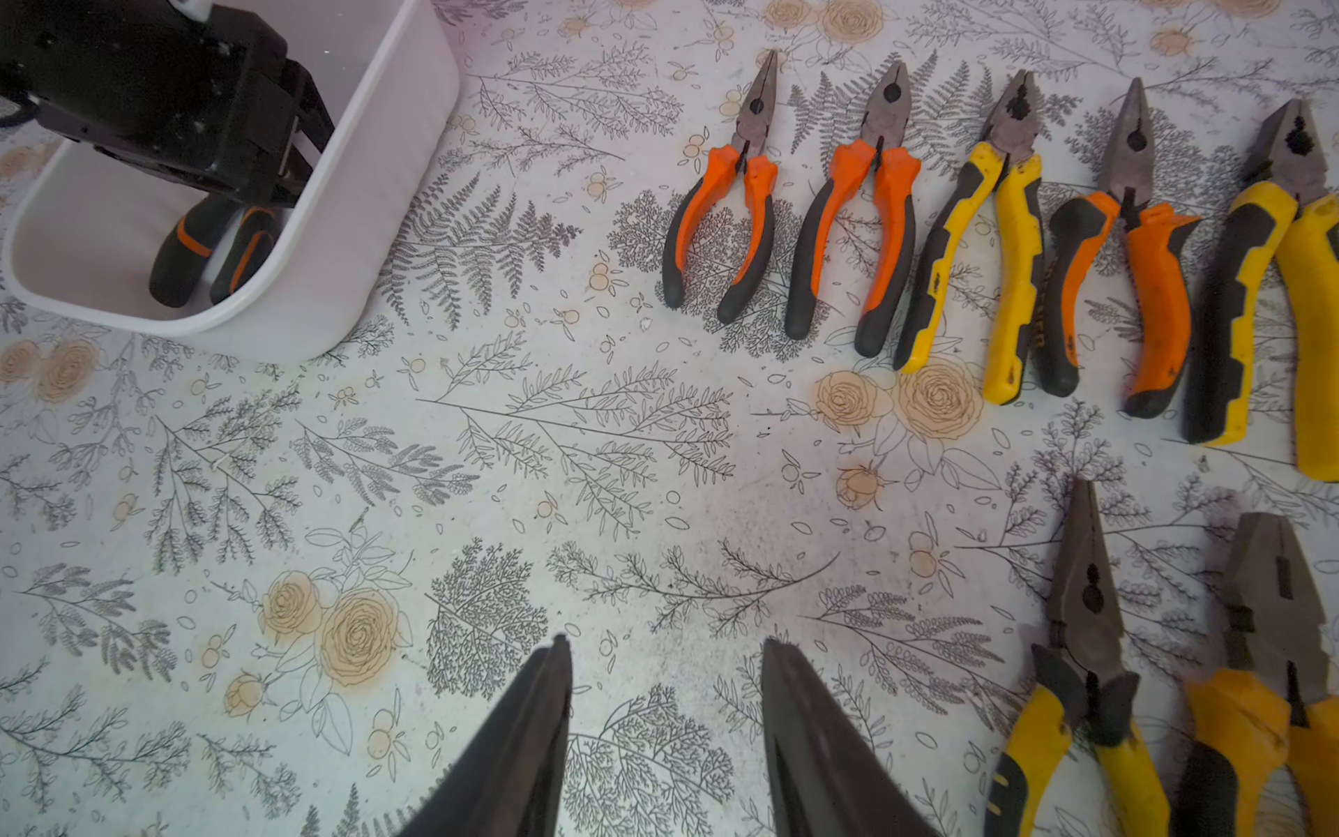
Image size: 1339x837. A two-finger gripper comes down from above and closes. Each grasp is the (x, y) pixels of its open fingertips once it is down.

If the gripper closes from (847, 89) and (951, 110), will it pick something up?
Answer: No

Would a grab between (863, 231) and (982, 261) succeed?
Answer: No

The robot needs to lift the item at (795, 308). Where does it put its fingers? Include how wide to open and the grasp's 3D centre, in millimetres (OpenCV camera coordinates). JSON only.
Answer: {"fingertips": [[799, 193], [924, 199]], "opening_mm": 64, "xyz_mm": [109, -107, 253]}

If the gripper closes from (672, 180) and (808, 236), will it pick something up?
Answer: No

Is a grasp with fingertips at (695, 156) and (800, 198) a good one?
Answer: Yes

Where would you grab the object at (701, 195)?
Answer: [[694, 167], [794, 195]]

